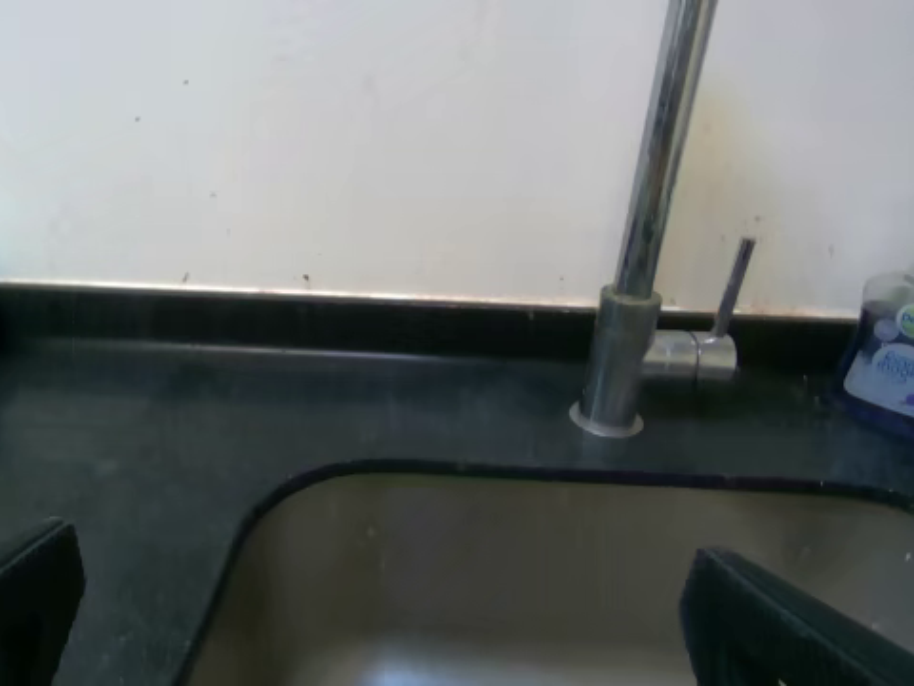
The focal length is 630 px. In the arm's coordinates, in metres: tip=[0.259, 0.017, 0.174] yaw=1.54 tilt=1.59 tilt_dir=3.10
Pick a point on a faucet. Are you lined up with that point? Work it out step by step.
Faucet: pixel (642, 210)
Going straight down, the gripper lands: below the picture
Error right in the picture ≈ 0.151 m
Error up in the picture ≈ 0.300 m
Picture right, in the arm's axes = (cos(yaw), sin(yaw)) = (cos(1.54), sin(1.54)) = (0.031, 1.000)
Picture up, in the arm's axes = (-sin(yaw), cos(yaw)) = (-1.000, 0.031)
Move = error right × picture right + error up × picture up = 0.151 × (0.031, 1.000) + 0.300 × (-1.000, 0.031) = (-0.295, 0.160) m
Target = tip + move = (0.259, 0.017) + (-0.295, 0.160) = (-0.036, 0.177) m
Length of the move = √((-0.295)² + 0.160²) = 0.336 m
Lined up (within 0.02 m)? 0.336 ≥ 0.02, so no
